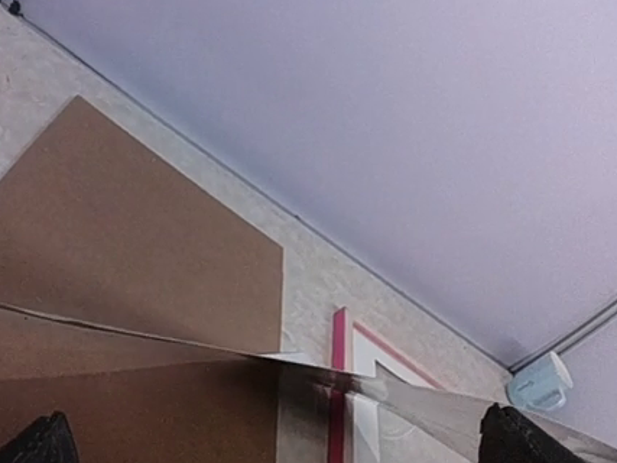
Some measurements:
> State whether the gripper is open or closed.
Open, with its tips apart
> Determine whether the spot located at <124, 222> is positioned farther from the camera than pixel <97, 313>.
Yes
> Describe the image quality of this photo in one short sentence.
The photo is somewhat soft and grainy, with dim, even lighting.
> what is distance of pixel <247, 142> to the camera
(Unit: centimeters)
67.1 cm
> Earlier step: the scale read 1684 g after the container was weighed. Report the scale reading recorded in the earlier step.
1684 g
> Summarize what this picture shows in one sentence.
A wrist-camera view shows a brown panel, a pink-edged white object and a pale blue cup-like container on a light speckled surface beside a plain pale wall, with a see-through strip across the foreground and dark gripper tips at the bottom corners.
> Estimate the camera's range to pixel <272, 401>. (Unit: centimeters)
44.1 cm
